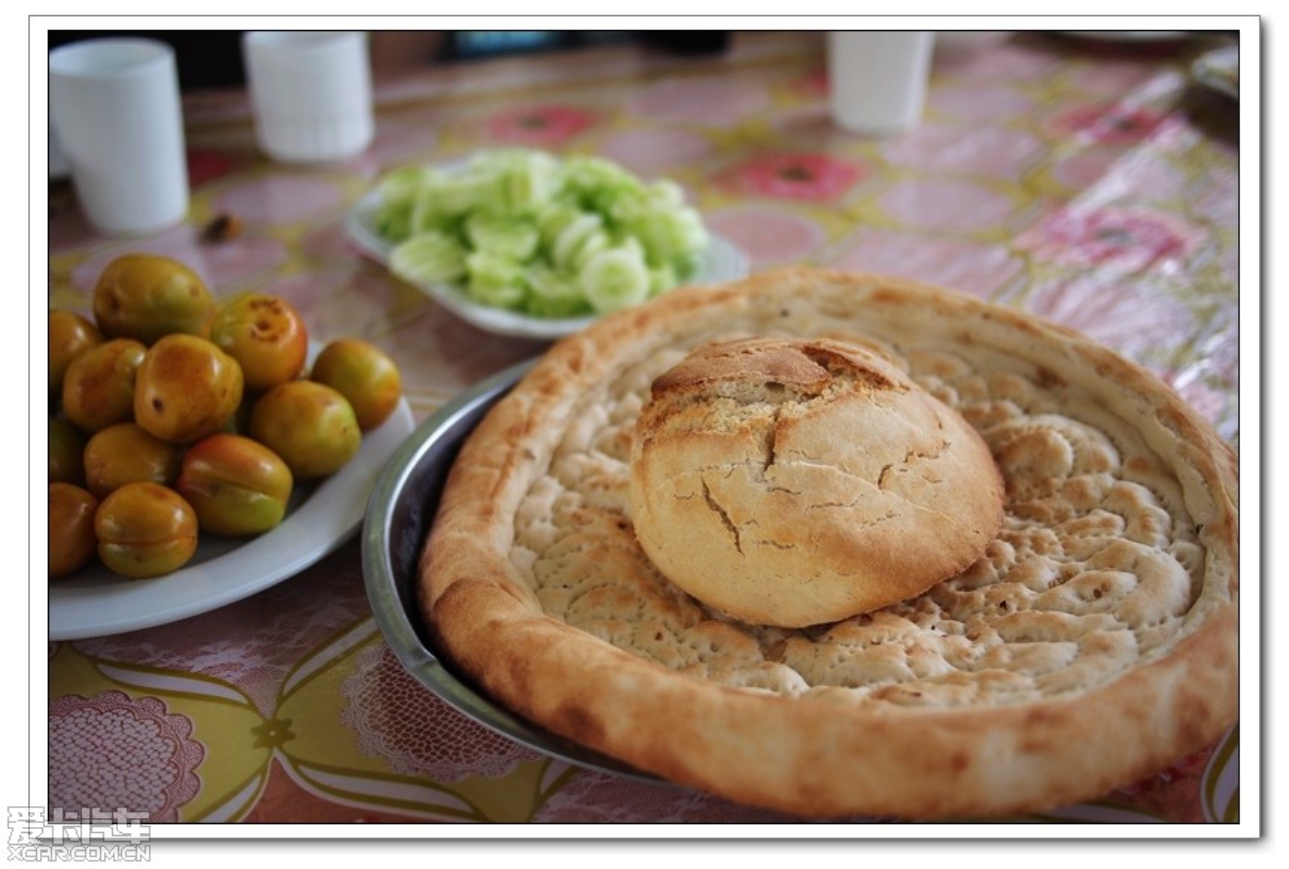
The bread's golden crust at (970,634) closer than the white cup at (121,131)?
yes
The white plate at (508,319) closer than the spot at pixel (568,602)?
no
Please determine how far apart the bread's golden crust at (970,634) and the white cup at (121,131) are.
~571 mm
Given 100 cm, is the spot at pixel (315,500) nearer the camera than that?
yes
